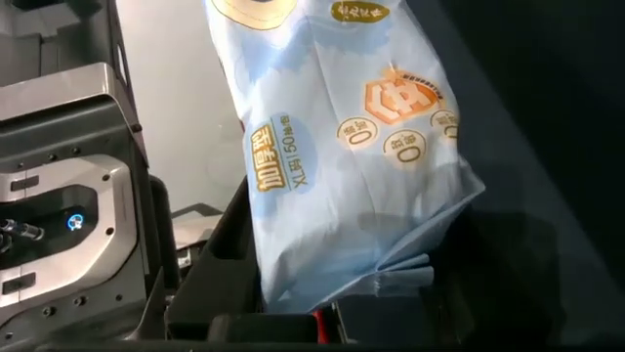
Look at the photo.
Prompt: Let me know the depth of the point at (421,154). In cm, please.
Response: ~7.6 centimeters

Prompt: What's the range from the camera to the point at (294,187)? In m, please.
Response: ~0.078 meters

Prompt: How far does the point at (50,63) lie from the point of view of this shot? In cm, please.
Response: ~40.5 centimeters

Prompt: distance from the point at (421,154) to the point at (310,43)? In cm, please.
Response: ~4.3 centimeters

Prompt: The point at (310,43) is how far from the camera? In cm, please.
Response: ~8.9 centimeters

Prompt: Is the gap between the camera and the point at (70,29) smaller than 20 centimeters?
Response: no

